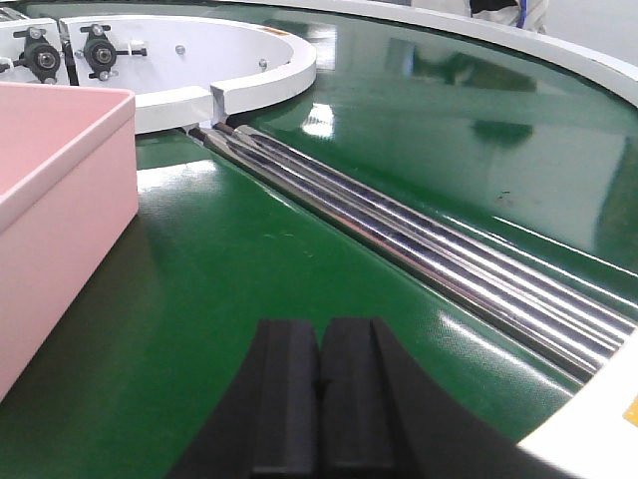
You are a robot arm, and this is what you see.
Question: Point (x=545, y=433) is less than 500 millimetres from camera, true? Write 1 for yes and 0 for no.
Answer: 1

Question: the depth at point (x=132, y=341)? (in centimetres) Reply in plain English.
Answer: Relative to the camera, point (x=132, y=341) sits at a depth of 30.0 centimetres.

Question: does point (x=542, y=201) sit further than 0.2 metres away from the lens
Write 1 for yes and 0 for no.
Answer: 1

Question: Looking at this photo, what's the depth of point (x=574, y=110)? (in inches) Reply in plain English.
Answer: Measured from the camera, point (x=574, y=110) is 29.2 inches away.

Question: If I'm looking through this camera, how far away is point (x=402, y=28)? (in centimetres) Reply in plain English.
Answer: From the viewpoint of this photo, point (x=402, y=28) is 124.2 centimetres away.

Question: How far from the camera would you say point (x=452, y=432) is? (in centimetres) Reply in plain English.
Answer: In camera coordinates, point (x=452, y=432) has a depth of 7.3 centimetres.

